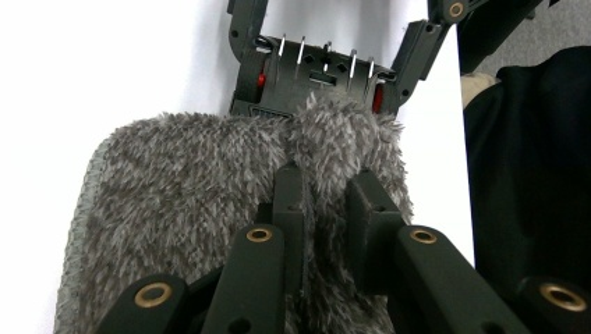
(1) I need to know which of the spot at column 439, row 14 and the spot at column 342, row 188 is farther from the camera.
Solution: The spot at column 439, row 14.
(2) Okay, the spot at column 234, row 81 versus the spot at column 395, row 259: which one's closer to the camera?
Solution: The spot at column 395, row 259.
(3) closer one? the spot at column 234, row 124 / the spot at column 364, row 21
Solution: The spot at column 234, row 124.
(4) Please determine how far apart the spot at column 234, row 124 and the spot at column 234, row 81 are. No need to be exact.
Solution: 7 cm.
(5) How far from the spot at column 342, row 188 is the spot at column 364, row 21? No need to be exact.
Solution: 14 cm.
(6) Estimate how far the spot at column 395, row 259 lies from the spot at column 127, row 252 in the physical scene. No need to be exact.
Solution: 8 cm.
(7) How far does the spot at column 127, row 252 lie from the point of view of this shot? No need to be exact.
Solution: 9 cm.
